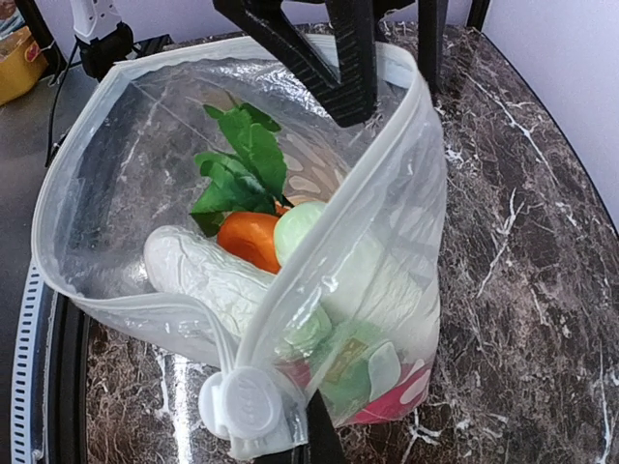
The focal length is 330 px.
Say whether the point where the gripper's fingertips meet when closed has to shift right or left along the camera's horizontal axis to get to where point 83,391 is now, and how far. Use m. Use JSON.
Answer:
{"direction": "left", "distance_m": 0.233}

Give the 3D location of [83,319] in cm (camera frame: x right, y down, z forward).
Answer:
(-24.7, 9.9, 31.4)

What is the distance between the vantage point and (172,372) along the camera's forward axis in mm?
287

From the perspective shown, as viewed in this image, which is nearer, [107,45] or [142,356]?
[142,356]

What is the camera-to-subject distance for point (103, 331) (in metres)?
0.308

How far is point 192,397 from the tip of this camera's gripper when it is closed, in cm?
23.3

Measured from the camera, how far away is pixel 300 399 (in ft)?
0.263

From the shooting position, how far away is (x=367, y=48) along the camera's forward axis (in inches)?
3.66

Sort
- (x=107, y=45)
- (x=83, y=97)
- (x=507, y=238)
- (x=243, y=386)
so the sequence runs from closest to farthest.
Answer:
(x=243, y=386) → (x=507, y=238) → (x=107, y=45) → (x=83, y=97)

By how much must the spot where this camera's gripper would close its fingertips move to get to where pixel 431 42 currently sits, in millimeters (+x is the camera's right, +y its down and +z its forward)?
(60, -140, 34)

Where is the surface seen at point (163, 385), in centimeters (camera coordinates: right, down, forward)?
(-13.3, 14.9, 28.2)

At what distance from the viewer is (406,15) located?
59.0cm

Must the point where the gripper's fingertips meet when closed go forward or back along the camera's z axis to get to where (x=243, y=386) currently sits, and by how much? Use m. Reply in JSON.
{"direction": "back", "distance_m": 0.030}

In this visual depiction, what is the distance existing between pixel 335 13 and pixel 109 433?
37.8 cm

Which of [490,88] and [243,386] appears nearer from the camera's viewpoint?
[243,386]

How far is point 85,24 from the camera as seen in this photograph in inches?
13.05

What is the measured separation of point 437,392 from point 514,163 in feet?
1.061

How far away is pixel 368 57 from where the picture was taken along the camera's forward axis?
0.310ft

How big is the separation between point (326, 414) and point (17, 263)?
0.490 metres

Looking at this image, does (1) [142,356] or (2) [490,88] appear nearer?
(1) [142,356]

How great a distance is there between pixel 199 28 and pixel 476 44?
59.3 cm

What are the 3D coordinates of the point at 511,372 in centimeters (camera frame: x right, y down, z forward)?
(21.2, 14.1, 26.7)

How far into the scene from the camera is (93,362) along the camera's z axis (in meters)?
0.291

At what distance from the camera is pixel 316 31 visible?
57.1 centimetres

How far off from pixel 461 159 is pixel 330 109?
0.352 m

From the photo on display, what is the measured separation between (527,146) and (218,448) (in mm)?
551

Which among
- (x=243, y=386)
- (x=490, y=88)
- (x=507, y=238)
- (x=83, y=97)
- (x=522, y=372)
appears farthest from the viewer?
(x=83, y=97)
